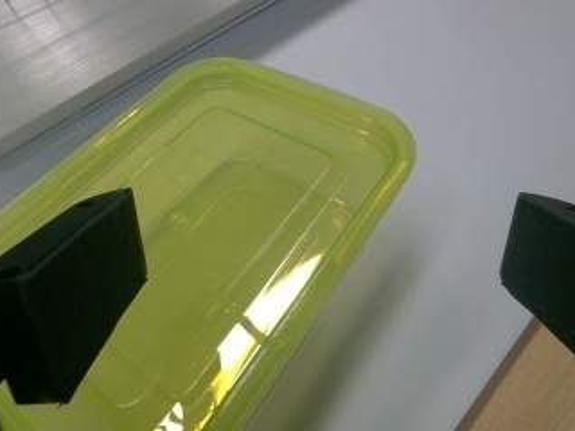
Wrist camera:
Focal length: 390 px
Along the camera's viewing axis, how much farther is the spot at (220,85) than the spot at (469,184)? I need it in inches.
=> 2.2 inches.
Can the camera see the tabletop right now? Answer yes or no.
=> Yes.
Range to the rectangular lime-green plastic container at (212,261)? I need it in inches. (Use "null" if it's out of view.)
=> 6.8 inches.
